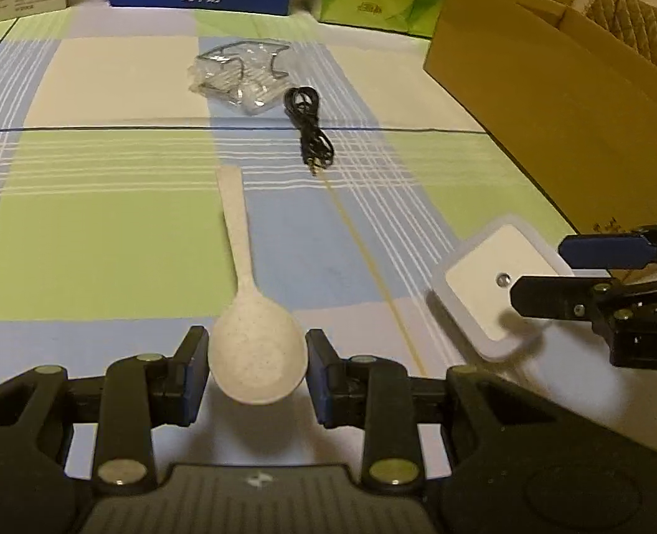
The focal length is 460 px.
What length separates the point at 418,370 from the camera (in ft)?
0.742

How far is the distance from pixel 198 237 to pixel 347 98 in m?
0.227

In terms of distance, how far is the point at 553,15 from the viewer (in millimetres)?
493

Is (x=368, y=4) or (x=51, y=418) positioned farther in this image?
(x=368, y=4)

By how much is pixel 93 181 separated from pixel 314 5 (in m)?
0.417

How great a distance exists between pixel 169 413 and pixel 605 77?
1.189 feet

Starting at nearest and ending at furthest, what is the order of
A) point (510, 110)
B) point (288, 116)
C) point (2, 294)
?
point (2, 294)
point (288, 116)
point (510, 110)

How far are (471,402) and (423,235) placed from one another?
22.2 centimetres

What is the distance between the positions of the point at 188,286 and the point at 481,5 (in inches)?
15.20

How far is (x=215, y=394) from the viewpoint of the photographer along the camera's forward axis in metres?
0.191

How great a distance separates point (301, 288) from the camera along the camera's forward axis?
0.244m

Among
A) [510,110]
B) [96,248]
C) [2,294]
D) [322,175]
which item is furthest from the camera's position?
[510,110]

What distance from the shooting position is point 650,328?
126mm

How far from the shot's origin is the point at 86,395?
0.302 feet

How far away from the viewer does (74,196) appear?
245mm

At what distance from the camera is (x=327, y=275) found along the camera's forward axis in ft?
0.838

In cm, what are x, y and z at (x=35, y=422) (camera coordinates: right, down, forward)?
(-5.0, 2.9, 6.6)

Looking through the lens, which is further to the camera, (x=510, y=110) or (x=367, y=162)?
(x=510, y=110)

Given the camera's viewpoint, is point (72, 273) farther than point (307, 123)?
No

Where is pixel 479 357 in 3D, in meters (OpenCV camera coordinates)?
(0.083, 0.050, 0.240)

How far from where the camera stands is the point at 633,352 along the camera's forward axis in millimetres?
131

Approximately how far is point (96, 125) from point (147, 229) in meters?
0.116

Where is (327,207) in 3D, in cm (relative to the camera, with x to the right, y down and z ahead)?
(0.0, -3.8, 29.5)
